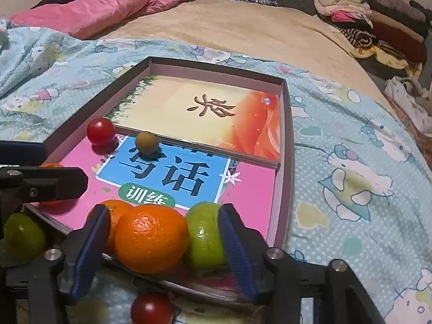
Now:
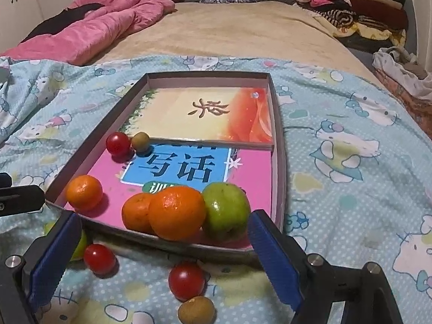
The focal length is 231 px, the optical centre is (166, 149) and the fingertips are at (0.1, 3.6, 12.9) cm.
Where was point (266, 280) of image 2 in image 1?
out of view
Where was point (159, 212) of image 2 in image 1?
[127, 238]
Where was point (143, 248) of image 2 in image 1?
[106, 265]
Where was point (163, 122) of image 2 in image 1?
[158, 114]
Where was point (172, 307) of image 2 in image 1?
out of view
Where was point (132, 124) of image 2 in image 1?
[122, 111]
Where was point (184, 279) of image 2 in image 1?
[149, 312]
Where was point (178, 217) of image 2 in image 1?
[149, 249]
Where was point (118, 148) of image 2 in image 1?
[100, 137]
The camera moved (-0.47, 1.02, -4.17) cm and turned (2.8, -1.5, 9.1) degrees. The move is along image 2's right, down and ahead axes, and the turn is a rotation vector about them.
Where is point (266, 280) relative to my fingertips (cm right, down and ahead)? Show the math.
Match in image 1: out of view, so can't triangulate
Depth ≈ 13.7 cm
Right of the camera ≈ 7.3 cm
Down from the camera ≈ 9.5 cm
Offset = (right, down, depth) − fingertips = (7.3, 9.5, 13.7) − (0.1, 3.6, 12.9) = (7.2, 5.9, 0.8) cm
Between the fingers? no
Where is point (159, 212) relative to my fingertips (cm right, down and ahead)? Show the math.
Match in image 1: (127, 238)
Lens distortion: small
With the camera's turn undone = (127, 238) rotated by (-2.8, 1.5, -9.1) degrees = (148, 256)
Disparity in y = 256 − 212 = 44 px
Pixels from centre = 256 − 149 = 107 px
Depth = (focal length × move down − pixels from centre × move ahead) ÷ disparity = (231 × 1.02 − 107 × (-4.17)) ÷ 44 = (235.62 − (-446.19)) ÷ 44 = 681.81 ÷ 44 = 15.5 cm
Right of the camera ≈ -0.4 cm
Down from the camera ≈ 4.4 cm
Offset = (right, down, depth) − fingertips = (-0.4, 4.4, 15.5) − (0.1, 3.6, 12.9) = (-0.5, 0.8, 2.6) cm
Between the fingers? no
